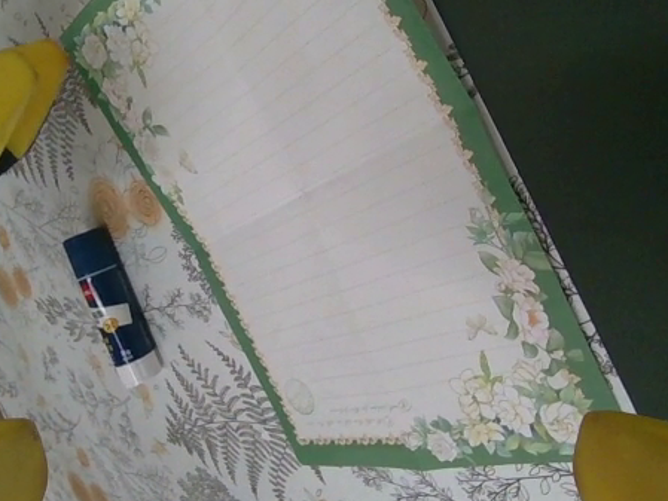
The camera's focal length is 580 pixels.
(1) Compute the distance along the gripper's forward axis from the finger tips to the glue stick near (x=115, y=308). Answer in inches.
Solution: Around 8.8in to go.
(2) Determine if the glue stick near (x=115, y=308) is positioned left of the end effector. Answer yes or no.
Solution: yes
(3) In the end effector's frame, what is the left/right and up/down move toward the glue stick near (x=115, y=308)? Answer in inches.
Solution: It's 4.4in to the left and 4.7in down.
